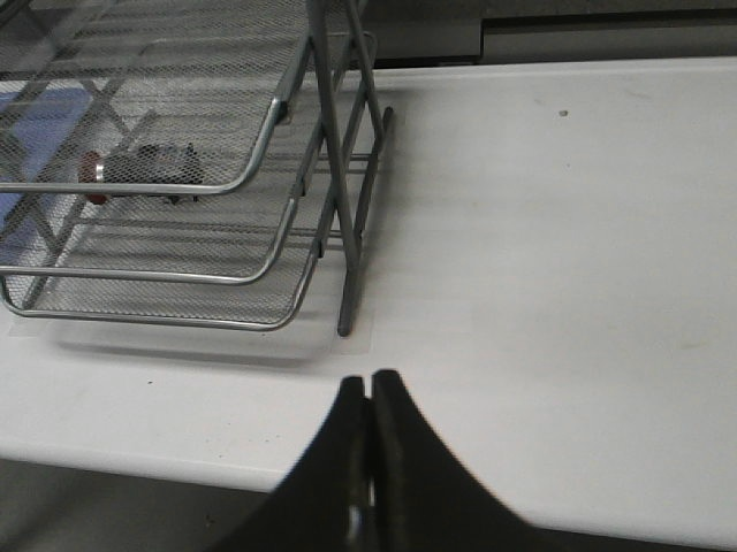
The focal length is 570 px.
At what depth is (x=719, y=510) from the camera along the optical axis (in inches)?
12.75

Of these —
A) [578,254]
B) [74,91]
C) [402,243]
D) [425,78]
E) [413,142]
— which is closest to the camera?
[74,91]

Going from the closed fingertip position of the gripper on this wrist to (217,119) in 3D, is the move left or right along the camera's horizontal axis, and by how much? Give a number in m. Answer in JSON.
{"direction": "left", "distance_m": 0.096}

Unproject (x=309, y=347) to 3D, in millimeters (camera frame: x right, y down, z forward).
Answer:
(-42, 65, 430)

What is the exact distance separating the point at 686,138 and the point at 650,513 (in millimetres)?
345

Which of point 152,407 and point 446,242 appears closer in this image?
point 152,407

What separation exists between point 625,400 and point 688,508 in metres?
0.070

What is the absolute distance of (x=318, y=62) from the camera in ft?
1.158

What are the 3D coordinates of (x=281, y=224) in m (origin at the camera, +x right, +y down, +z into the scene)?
(-0.051, -0.023, 0.346)

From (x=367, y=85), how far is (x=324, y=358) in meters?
0.248

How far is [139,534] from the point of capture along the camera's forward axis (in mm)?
1119

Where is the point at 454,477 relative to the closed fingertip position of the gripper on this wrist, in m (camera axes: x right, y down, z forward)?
(0.009, -0.004, -0.041)

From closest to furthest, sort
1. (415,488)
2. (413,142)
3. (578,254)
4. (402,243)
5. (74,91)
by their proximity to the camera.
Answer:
(415,488), (74,91), (578,254), (402,243), (413,142)

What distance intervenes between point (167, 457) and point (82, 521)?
3.147ft

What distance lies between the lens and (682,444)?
349mm

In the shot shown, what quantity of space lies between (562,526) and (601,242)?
0.732 feet

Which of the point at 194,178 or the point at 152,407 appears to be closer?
the point at 194,178

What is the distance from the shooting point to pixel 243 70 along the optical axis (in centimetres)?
39.1

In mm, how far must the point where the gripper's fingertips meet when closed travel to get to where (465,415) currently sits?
279

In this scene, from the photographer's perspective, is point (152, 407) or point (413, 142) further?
point (413, 142)

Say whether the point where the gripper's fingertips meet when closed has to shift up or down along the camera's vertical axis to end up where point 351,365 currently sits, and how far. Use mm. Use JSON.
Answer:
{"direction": "down", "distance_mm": 43}

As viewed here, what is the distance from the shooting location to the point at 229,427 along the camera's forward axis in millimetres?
397

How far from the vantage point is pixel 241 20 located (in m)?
0.448

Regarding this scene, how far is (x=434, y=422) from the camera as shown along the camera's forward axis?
1.245 feet

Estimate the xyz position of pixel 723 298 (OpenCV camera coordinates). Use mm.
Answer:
(257, 26, 411)

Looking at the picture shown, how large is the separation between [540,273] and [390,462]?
0.388 meters

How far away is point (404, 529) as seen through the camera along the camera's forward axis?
0.209 ft
